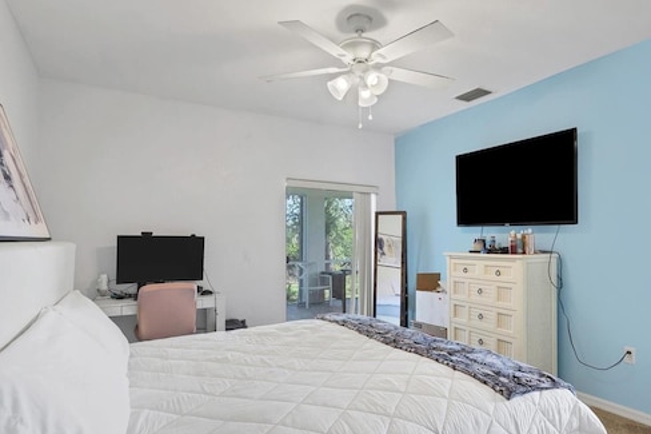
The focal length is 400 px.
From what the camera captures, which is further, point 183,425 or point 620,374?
point 620,374

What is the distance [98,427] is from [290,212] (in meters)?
6.33

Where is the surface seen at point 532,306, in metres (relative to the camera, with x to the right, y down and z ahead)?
(1.63, 0.70, 2.94)

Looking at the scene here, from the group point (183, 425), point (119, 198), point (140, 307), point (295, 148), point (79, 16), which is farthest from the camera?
point (295, 148)

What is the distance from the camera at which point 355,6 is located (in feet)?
7.71

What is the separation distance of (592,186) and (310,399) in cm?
278

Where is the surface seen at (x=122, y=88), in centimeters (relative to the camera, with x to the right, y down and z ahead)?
(-179, -113, 382)

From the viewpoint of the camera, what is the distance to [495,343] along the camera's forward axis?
10.1ft

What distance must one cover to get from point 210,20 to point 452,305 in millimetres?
2897

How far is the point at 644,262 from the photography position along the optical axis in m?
2.57

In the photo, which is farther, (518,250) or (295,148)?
(295,148)

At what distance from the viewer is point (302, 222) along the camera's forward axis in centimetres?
746

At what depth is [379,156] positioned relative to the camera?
5147 millimetres

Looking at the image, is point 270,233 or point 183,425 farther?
point 270,233

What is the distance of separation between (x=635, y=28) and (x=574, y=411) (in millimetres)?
2466

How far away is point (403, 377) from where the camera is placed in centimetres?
152

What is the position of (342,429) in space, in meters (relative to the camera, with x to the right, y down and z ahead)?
(0.05, 0.64, 1.16)

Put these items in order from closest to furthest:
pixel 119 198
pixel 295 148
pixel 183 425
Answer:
1. pixel 183 425
2. pixel 119 198
3. pixel 295 148

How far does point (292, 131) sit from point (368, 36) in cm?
199

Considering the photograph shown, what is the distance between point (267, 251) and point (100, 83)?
210cm

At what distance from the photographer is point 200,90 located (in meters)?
3.77

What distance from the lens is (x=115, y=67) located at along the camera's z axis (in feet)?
11.0

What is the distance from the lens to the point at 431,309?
13.4ft
